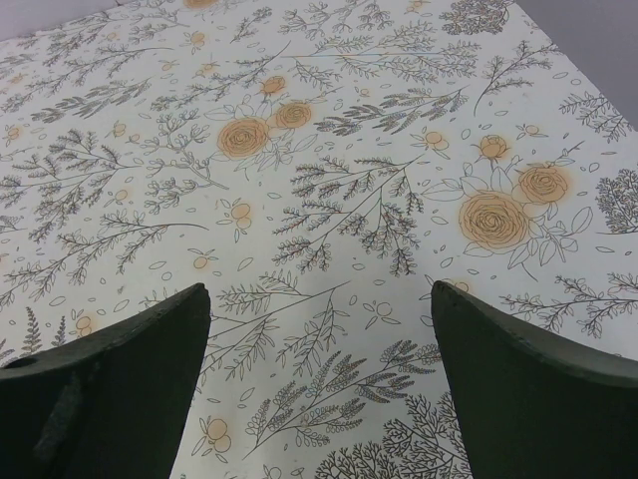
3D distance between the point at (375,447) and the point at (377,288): 8 cm
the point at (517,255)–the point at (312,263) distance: 12 cm
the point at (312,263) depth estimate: 23 cm
